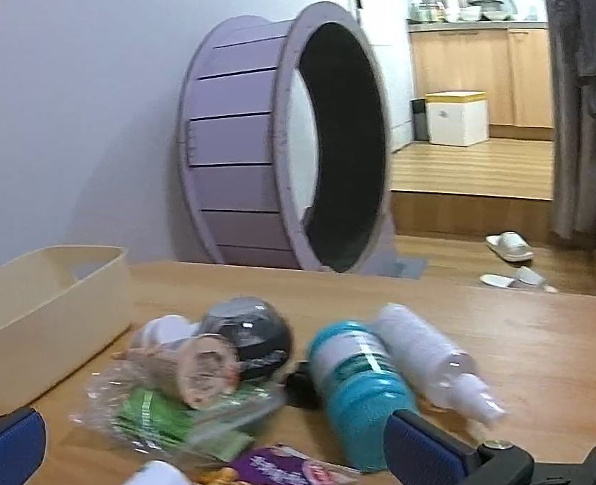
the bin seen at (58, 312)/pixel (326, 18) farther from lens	pixel (326, 18)
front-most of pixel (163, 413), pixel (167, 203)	pixel (163, 413)
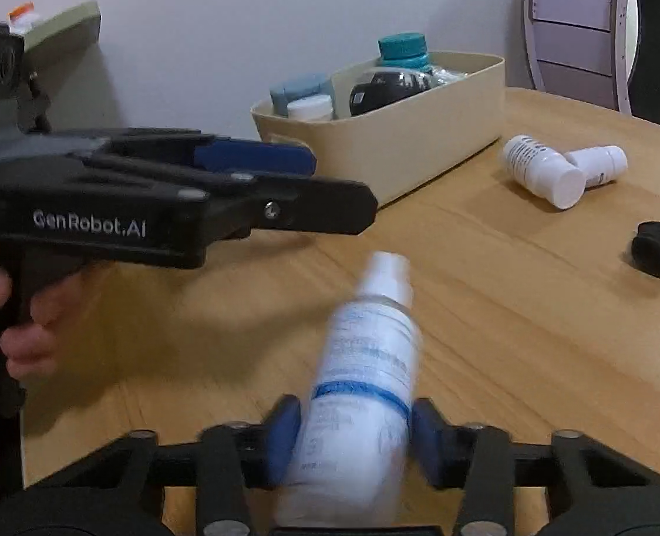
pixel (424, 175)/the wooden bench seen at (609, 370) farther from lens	pixel (424, 175)
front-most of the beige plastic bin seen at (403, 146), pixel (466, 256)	pixel (466, 256)
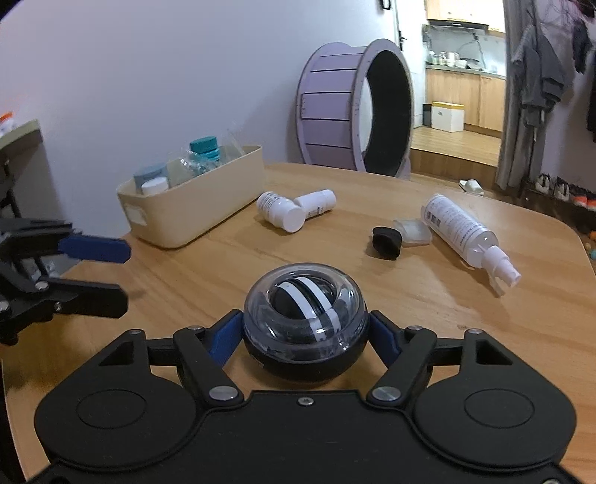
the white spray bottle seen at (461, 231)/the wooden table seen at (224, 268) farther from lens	wooden table
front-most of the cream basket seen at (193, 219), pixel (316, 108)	cream basket seen at (193, 219)
